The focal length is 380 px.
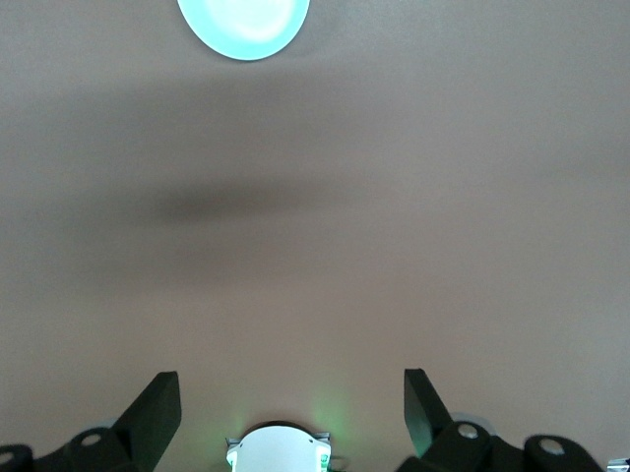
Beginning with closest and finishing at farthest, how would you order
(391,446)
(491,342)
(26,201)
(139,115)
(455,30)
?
(455,30), (139,115), (26,201), (491,342), (391,446)

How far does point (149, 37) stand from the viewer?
0.385 meters

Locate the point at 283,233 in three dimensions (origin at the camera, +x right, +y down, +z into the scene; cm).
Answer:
(-4.4, -0.5, 49.2)

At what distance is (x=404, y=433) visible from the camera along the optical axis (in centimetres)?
68.5

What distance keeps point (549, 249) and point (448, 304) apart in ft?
0.506

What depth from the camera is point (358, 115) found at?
426 mm

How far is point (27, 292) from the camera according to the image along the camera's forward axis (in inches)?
20.57

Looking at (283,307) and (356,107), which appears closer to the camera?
(356,107)

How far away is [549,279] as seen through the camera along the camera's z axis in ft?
1.759

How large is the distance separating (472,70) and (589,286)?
14.32 inches

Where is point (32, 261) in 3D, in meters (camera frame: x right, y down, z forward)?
(-0.377, 0.031, 0.500)

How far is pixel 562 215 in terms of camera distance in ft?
1.606

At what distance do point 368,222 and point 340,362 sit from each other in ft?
0.803

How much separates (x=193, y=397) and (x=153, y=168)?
39.2 centimetres

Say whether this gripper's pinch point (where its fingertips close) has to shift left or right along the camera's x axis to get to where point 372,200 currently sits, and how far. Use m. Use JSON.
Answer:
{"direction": "right", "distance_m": 0.079}

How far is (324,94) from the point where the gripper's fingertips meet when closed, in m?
0.331

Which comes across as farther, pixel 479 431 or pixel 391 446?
pixel 391 446

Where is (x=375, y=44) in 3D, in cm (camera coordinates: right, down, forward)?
(6.0, -20.1, 39.3)

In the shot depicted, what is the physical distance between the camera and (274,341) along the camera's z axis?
57.6cm

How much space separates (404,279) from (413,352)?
0.460ft

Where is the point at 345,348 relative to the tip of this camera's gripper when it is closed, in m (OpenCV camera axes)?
(0.053, 0.111, 0.423)

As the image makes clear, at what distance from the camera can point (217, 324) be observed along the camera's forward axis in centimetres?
55.8

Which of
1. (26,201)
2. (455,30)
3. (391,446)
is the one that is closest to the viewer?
(455,30)

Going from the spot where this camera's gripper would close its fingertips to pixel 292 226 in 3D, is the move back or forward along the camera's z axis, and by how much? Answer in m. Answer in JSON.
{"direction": "forward", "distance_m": 0.324}

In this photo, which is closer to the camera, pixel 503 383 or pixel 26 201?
pixel 26 201

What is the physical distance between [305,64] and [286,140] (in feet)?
0.272

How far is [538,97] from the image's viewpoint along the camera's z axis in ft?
1.382
